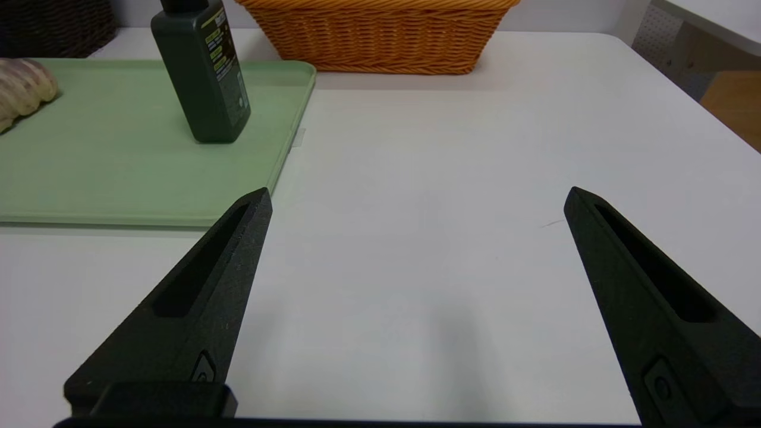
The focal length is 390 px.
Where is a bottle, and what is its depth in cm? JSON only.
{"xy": [191, 25], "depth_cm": 26.8}
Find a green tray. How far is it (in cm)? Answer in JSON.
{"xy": [107, 164], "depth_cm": 31.7}
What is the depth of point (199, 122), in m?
0.320
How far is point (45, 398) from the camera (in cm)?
18.1
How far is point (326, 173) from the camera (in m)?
0.310
